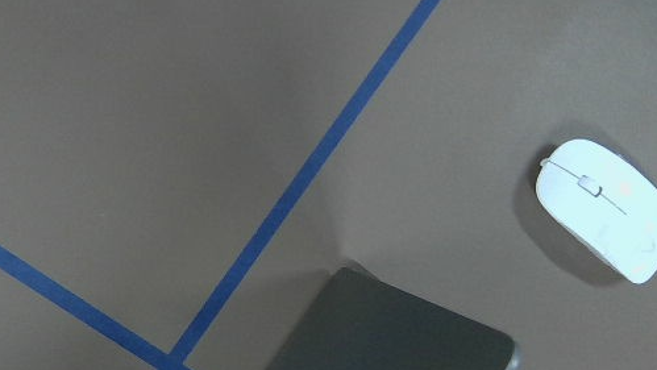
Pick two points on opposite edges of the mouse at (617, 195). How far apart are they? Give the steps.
Actual size ≈ 6.0 cm
Endpoints: (579, 239), (638, 171)
Apparent size = sqrt((638 - 579)^2 + (239 - 171)^2) = 90 px
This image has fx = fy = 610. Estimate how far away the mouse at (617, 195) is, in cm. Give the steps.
Distance = focal length * actual size / apparent size = 610 * 6.0 / 90 = 40.7 cm
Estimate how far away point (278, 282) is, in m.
0.364
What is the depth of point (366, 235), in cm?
37.5
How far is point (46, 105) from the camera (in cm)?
33.0
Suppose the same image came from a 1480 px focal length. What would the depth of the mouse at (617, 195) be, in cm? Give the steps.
Distance = focal length * actual size / apparent size = 1480 * 6.0 / 90 = 98.7 cm
